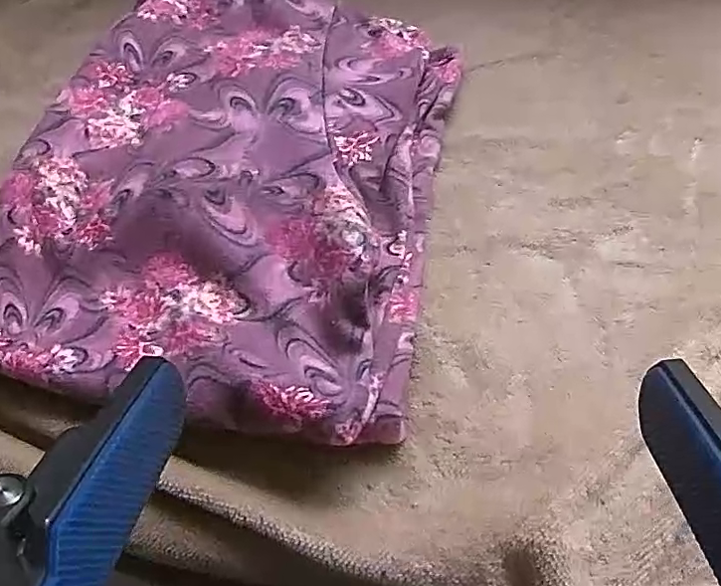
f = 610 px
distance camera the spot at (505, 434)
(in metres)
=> ~0.231 m
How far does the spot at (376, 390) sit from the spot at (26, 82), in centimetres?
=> ~37.9 cm
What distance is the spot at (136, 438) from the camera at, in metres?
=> ~0.101 m
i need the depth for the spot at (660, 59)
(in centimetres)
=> ~37.2 cm
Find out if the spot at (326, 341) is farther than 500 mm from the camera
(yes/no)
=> no
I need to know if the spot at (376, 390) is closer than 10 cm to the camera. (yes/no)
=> no
